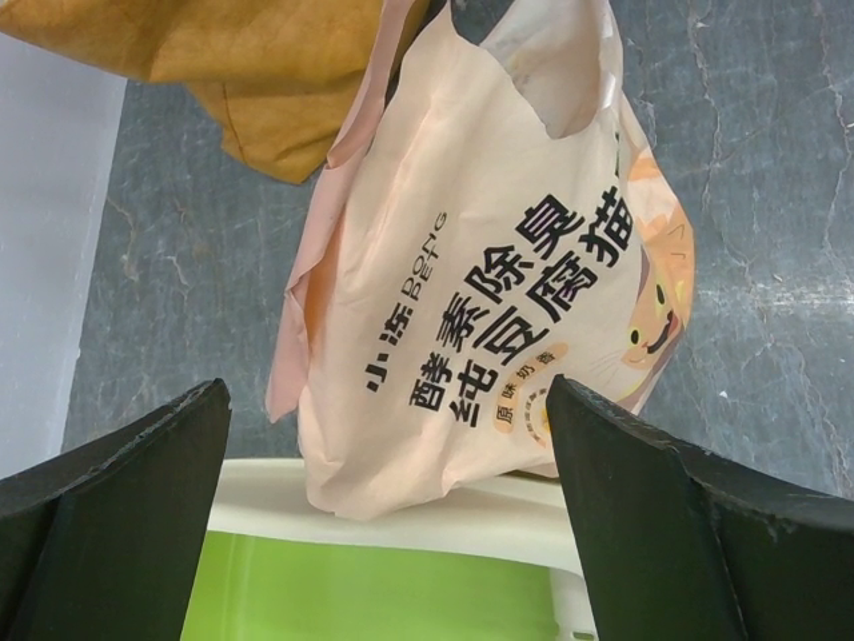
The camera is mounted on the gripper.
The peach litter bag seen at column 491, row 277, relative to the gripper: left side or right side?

Right

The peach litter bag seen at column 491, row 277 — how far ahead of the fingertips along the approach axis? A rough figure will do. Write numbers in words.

Eight centimetres

